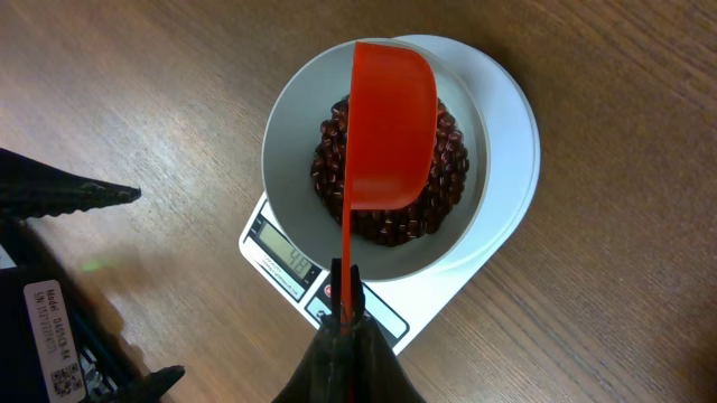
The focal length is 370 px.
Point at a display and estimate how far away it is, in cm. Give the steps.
Pixel: (275, 241)
Edges: (261, 228), (306, 272)
Size in the image = √((306 - 261)² + (272 - 228)²) = 63 px
True size ≈ 5.0 cm
Distance from the camera = focal length × true size / size in the image = 370 × 5.0 / 63 = 29.4 cm
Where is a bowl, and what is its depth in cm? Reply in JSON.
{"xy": [319, 84], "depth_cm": 20.2}
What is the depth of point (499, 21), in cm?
23.1
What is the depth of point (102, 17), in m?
0.365
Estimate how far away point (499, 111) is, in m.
0.198
